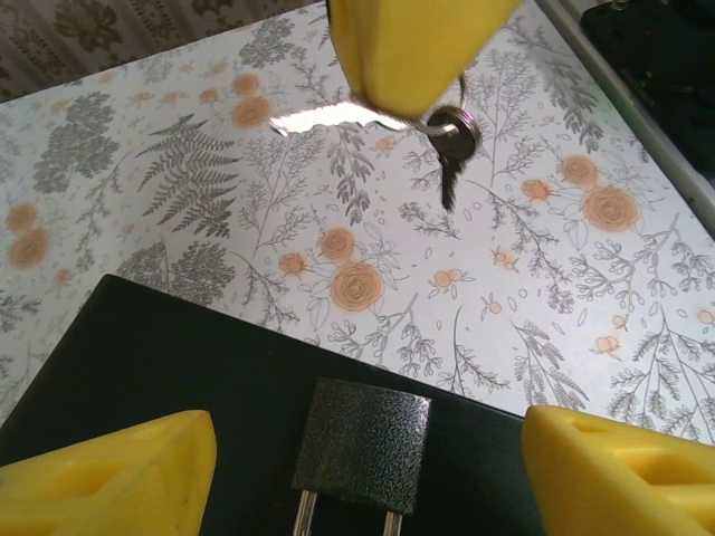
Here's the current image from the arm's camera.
Looking through the camera, the point at (619, 461) is about 6.7cm away.
Looking at the point at (685, 44) and the floral table at (168, 168), the one further back is the floral table at (168, 168).
The depth of the point at (637, 115) is 36.1cm.
Seen from the camera, of the point at (581, 40) and the point at (680, 44) the further one is the point at (581, 40).
